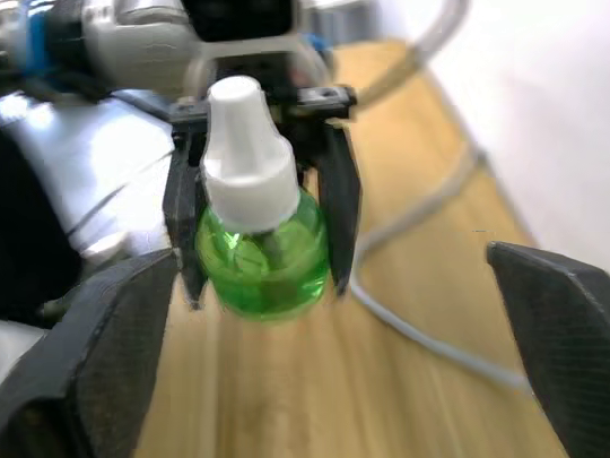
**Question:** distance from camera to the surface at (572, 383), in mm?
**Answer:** ~74 millimeters

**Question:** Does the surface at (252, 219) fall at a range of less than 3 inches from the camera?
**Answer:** no

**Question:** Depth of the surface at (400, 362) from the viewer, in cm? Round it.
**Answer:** ~29 centimeters

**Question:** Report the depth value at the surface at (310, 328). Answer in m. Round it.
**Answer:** ~0.32 meters

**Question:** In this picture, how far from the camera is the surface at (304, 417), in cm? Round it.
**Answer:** ~28 centimeters

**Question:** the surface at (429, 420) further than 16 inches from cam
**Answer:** no

